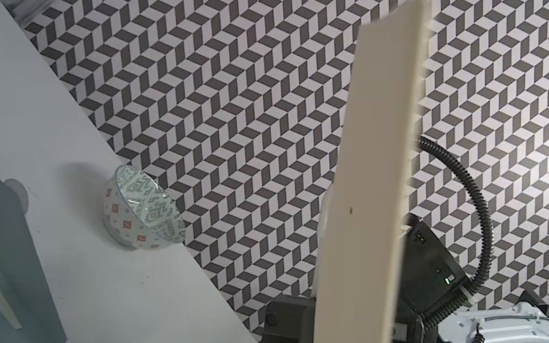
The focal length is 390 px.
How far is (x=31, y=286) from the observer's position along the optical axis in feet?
1.164

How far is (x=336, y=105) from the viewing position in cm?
70.8

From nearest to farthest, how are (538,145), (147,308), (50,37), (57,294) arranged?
1. (57,294)
2. (147,308)
3. (538,145)
4. (50,37)

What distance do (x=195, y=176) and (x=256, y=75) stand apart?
0.208m

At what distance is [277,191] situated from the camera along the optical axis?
0.727 metres

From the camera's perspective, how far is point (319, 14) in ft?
2.313

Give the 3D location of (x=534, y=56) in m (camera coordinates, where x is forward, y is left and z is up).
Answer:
(0.673, -0.491, 0.203)

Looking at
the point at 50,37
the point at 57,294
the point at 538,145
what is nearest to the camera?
the point at 57,294

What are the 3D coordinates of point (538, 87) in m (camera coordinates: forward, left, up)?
(0.675, -0.503, 0.151)

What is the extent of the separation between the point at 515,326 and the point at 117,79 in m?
0.718

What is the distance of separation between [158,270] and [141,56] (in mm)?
374

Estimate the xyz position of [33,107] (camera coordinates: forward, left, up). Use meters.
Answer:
(0.574, 0.313, 0.077)

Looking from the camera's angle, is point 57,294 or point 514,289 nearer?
point 57,294

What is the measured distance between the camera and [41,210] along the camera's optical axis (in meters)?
0.456

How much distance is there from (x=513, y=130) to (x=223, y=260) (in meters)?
0.598

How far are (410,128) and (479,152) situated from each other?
0.729m

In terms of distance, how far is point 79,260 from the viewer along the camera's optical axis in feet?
1.489

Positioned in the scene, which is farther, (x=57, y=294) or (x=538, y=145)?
(x=538, y=145)

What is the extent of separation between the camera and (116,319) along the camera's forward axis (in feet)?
1.448

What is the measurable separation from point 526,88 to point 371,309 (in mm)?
778

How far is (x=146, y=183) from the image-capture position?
0.578 m

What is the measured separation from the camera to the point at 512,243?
0.694 metres
